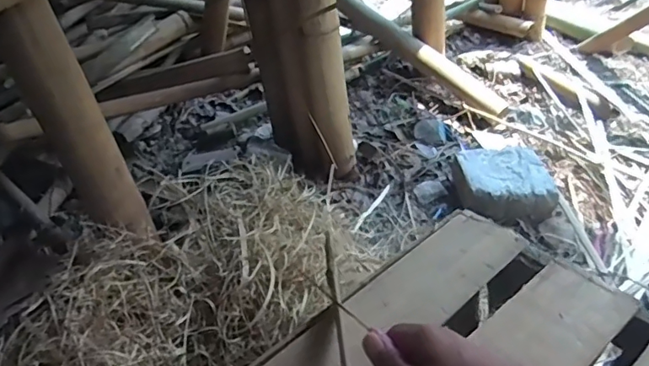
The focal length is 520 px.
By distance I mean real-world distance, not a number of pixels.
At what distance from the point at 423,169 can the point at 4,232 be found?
1062mm

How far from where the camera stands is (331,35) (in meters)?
1.127

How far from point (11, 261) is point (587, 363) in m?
1.136

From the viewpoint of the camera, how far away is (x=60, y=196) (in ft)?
4.276

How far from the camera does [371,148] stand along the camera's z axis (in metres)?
1.403

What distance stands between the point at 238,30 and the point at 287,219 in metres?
1.059

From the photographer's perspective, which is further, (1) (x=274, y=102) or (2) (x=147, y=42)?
(2) (x=147, y=42)

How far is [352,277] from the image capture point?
94.0 centimetres

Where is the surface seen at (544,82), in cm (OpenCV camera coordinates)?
(67.0, -30.6, 157.7)

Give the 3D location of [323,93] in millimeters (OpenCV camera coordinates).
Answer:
(-3, -209, 1207)

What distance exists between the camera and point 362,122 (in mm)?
1530

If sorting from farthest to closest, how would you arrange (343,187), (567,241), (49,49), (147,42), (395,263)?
1. (147,42)
2. (343,187)
3. (567,241)
4. (49,49)
5. (395,263)

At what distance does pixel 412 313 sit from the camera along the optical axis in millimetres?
543

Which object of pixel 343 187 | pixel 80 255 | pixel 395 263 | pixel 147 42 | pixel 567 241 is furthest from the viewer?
pixel 147 42

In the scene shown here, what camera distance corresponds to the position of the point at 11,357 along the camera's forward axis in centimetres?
80.0

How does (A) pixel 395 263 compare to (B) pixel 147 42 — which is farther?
(B) pixel 147 42

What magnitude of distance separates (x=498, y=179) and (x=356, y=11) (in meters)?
0.750

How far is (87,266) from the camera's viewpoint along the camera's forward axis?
36.26 inches

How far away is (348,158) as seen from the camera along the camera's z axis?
1.313m

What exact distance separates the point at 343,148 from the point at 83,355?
2.398ft

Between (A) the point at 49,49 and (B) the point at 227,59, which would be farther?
(B) the point at 227,59

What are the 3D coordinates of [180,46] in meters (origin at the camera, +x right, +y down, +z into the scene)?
(-0.472, -0.447, 1.704)

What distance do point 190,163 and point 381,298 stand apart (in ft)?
3.064
